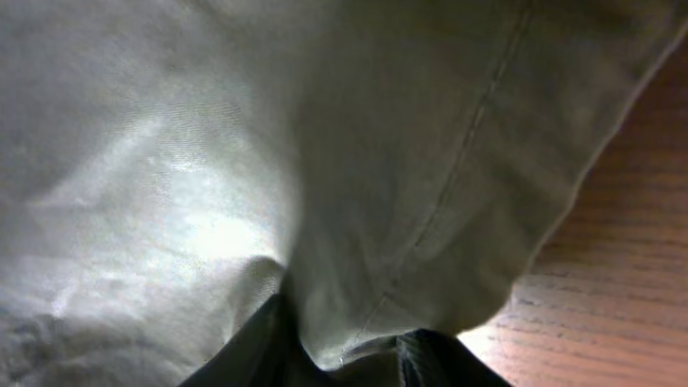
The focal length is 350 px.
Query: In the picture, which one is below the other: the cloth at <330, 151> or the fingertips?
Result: the fingertips
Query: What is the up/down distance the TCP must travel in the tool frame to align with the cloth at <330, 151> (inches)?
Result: 1.7 up
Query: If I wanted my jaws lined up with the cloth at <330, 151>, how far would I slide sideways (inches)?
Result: 0.1 left
